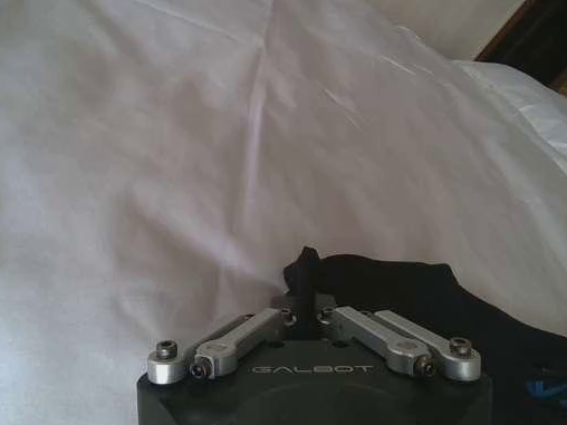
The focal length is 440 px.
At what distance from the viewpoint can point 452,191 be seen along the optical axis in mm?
458

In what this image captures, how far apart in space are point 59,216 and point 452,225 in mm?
328

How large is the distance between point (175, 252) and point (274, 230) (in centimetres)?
6.5

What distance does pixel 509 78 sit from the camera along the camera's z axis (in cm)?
125.4

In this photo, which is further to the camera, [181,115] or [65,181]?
[181,115]

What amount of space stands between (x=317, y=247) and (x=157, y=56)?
196 millimetres

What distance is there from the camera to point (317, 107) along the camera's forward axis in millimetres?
417

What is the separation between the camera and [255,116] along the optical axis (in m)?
0.331

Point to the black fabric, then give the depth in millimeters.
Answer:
(441,302), 295 millimeters

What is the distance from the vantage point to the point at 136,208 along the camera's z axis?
0.677 ft

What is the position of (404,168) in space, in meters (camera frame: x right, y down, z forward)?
(0.119, -0.043, 0.434)

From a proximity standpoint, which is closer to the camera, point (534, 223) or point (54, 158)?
point (54, 158)

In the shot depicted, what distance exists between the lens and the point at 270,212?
0.844 ft

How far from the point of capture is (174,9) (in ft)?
1.346

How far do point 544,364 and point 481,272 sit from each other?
0.084m

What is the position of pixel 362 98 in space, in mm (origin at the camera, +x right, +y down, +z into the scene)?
(91, -132, 510)

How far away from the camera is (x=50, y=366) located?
0.483ft

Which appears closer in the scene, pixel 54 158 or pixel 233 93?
pixel 54 158
